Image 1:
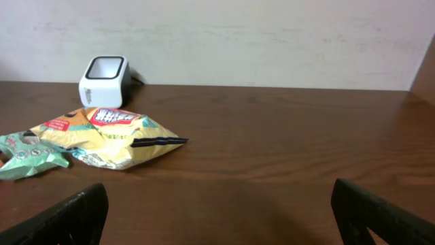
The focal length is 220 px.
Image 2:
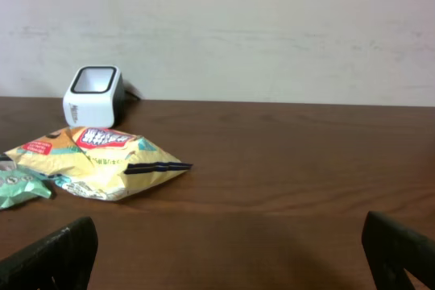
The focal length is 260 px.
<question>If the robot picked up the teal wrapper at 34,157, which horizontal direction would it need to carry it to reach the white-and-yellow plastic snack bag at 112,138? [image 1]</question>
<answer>Right.</answer>
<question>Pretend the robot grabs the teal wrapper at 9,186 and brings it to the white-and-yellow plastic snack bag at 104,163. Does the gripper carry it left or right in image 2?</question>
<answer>Right.</answer>
